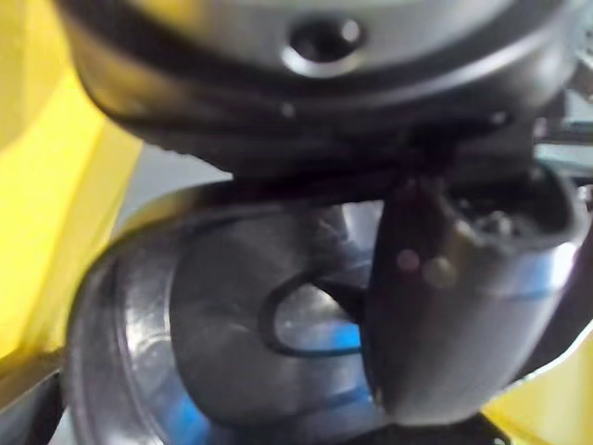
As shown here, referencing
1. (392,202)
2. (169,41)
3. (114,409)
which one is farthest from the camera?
(114,409)

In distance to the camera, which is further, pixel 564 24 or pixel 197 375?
pixel 197 375

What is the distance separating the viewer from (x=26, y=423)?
0.256 meters

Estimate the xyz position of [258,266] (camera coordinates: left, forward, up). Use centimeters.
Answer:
(1.7, 9.3, -1.0)

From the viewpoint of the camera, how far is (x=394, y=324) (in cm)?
6.1

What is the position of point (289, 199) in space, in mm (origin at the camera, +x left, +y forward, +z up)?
(4, 64, 9)

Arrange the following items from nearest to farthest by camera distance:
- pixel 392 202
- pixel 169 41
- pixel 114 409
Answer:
pixel 169 41
pixel 392 202
pixel 114 409

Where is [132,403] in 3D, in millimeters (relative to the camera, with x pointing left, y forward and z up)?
(53, 83, -50)

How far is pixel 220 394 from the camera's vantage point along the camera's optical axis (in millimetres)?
94

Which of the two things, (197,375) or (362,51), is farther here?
(197,375)

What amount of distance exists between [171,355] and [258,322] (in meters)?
0.030

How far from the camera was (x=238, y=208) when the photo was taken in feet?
0.207

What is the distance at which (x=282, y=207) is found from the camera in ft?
0.210

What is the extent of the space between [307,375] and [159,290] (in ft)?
0.199

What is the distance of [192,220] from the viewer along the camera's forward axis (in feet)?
0.190

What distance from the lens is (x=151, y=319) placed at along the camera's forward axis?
3.51 inches

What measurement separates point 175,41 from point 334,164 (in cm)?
3.6

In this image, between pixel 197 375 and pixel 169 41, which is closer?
pixel 169 41

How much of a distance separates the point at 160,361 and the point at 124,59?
3.28 inches

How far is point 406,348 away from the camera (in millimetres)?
61

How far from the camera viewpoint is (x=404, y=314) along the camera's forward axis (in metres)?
0.057

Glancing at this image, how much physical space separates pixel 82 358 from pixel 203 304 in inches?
1.33

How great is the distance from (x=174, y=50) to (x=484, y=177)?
0.049 m
